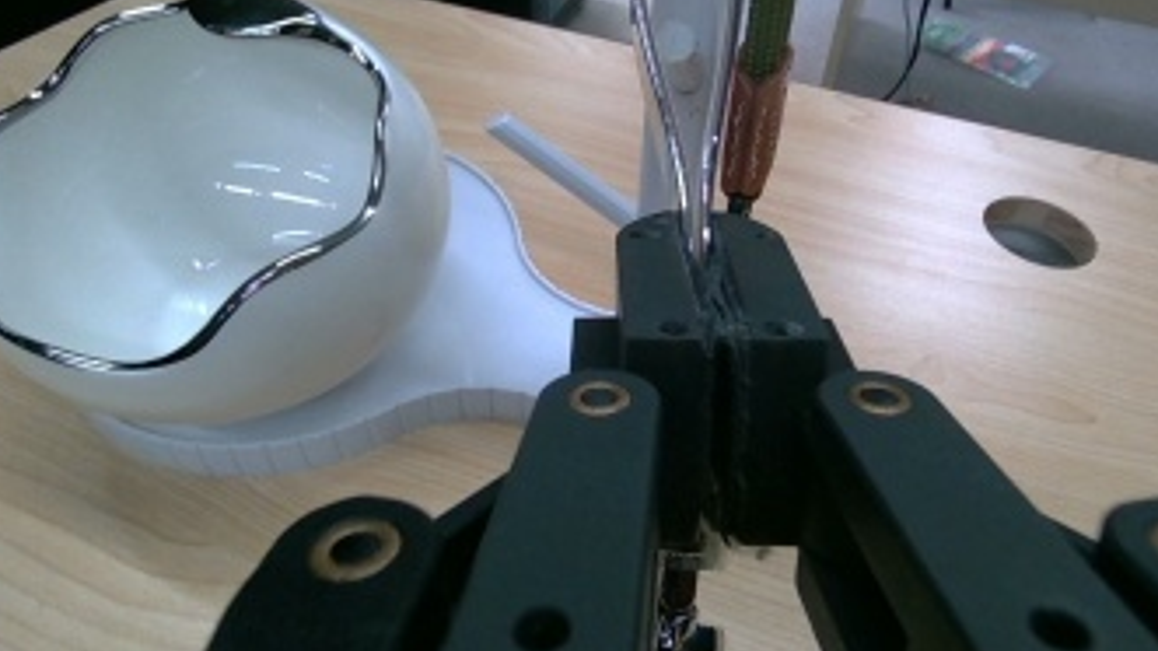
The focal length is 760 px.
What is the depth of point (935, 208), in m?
0.356
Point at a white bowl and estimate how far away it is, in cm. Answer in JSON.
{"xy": [197, 201], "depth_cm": 26.5}
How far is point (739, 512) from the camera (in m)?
0.081
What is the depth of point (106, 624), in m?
0.202
